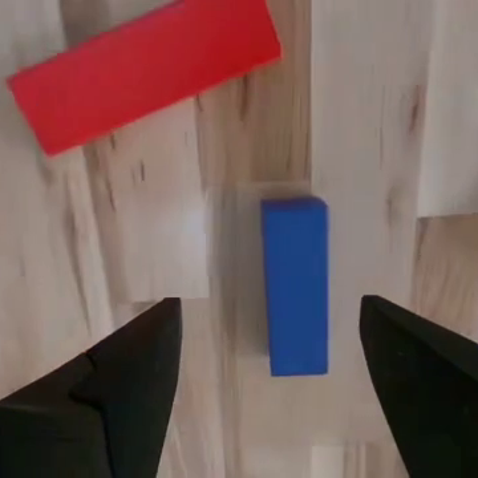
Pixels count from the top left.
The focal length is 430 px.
Query: Scanning this image left to right, as in English, would you reach the long red block at pixel 145,69 after or before the centre?
Result: Before
Query: Taking error as where the robot ended minus where it should be, in image x increasing rightward: if it should be at the purple-blue block at pixel 294,284 but ended at the long red block at pixel 145,69, is the error negative or positive?
Result: Negative
